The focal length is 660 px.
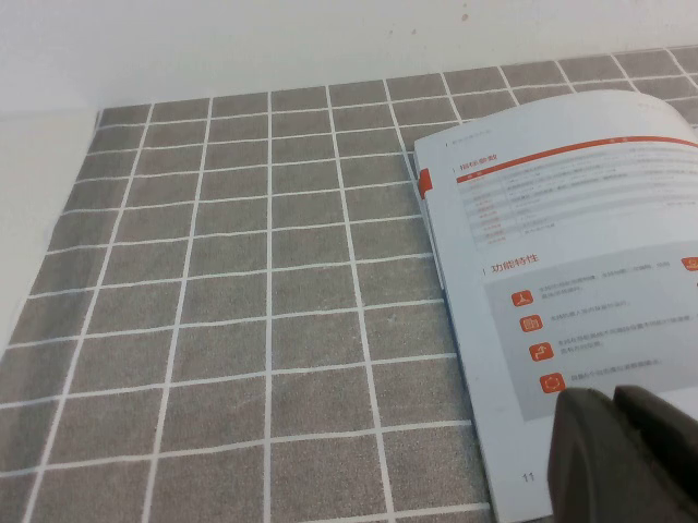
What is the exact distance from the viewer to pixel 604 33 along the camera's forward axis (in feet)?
1.957

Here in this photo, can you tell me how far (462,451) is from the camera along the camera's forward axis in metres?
0.291

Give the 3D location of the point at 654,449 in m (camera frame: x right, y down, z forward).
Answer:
(0.042, 0.024, 0.090)

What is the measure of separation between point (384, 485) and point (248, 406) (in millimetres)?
77

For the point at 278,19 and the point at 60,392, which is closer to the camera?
the point at 60,392

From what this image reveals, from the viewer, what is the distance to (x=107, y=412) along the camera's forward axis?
31.9cm

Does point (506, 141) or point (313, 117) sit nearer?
point (506, 141)

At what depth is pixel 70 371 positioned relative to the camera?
34.3cm

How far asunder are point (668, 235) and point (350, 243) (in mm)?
177

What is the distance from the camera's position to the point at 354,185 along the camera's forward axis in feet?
1.525

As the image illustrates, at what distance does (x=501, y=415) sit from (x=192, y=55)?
1.360ft

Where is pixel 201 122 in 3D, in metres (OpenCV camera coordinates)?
(-0.120, -0.124, 0.554)

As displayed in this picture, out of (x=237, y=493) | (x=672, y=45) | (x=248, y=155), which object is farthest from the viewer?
(x=672, y=45)

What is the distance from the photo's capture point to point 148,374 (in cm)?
33.7

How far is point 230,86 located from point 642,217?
0.374 meters

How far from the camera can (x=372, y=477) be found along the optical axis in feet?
0.931

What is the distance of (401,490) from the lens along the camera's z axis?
27.8cm

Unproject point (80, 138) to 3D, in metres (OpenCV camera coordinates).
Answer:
(-0.216, -0.108, 0.543)

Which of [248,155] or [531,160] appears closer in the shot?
[531,160]

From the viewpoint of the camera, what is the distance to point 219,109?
1.878 ft

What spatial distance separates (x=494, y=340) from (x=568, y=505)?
0.236m

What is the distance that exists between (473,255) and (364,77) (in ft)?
0.920

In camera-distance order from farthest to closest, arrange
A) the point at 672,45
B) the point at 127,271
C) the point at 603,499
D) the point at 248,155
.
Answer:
the point at 672,45
the point at 248,155
the point at 127,271
the point at 603,499
